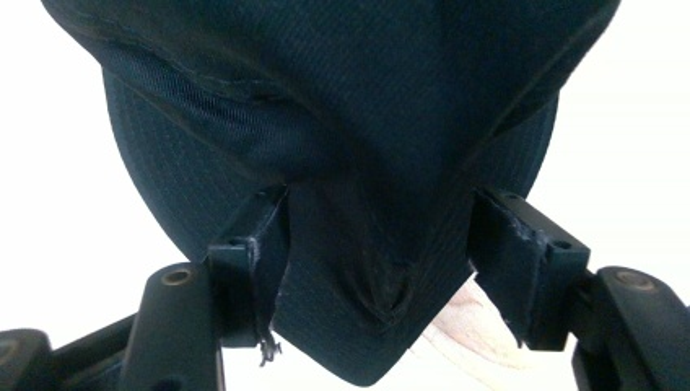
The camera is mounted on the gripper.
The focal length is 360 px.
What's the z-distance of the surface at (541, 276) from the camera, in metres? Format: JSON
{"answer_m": 0.071}

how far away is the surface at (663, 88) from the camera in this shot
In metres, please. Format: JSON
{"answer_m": 0.214}

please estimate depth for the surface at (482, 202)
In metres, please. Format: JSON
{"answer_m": 0.094}

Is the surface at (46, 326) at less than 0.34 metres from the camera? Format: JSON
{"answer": true}

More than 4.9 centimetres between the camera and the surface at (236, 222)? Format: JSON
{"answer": true}

